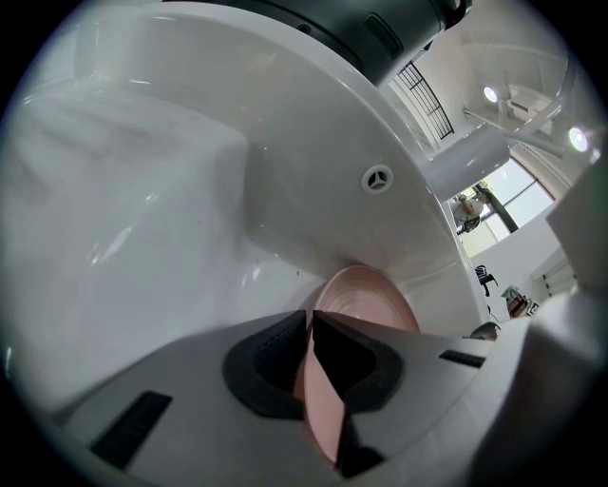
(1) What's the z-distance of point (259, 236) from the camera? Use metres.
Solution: 0.130 metres
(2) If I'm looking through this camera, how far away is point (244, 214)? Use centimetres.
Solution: 11.1 centimetres
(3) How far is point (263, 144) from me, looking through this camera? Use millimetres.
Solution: 81 millimetres
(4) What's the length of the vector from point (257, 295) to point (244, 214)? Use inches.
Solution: 2.8 inches
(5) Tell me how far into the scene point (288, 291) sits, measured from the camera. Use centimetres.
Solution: 13.7 centimetres
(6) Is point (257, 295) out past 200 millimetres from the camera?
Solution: no
